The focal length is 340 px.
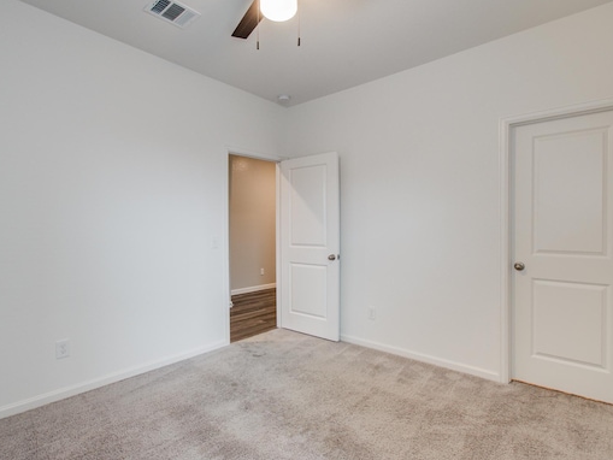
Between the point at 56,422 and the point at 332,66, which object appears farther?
the point at 332,66

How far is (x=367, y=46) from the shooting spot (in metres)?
2.76

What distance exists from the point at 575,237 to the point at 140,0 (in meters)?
3.45

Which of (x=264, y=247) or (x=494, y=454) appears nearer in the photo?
(x=494, y=454)

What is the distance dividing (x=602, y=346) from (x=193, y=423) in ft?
9.29

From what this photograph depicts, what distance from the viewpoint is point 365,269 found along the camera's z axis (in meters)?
3.50

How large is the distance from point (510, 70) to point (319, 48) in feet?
4.94

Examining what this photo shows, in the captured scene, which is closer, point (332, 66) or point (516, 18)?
point (516, 18)

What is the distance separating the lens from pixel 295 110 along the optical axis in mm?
4090

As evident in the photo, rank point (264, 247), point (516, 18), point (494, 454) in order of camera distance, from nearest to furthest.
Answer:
1. point (494, 454)
2. point (516, 18)
3. point (264, 247)

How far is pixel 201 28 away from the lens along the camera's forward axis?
8.23 feet

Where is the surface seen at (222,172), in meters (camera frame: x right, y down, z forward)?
(-0.88, -0.60, 3.47)

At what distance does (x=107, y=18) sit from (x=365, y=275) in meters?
3.08

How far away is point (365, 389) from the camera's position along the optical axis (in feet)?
8.49

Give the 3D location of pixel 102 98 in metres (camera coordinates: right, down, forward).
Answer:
(-1.63, -1.05, 2.63)

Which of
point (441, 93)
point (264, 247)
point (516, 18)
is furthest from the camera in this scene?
point (264, 247)

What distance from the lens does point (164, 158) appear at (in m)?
3.02

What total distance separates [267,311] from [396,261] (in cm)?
234

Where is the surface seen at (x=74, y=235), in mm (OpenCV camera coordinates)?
(-1743, 41, 2462)

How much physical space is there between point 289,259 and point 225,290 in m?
0.88

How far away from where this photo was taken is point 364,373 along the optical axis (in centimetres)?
286

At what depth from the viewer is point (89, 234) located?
8.35ft

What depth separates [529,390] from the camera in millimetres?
2570
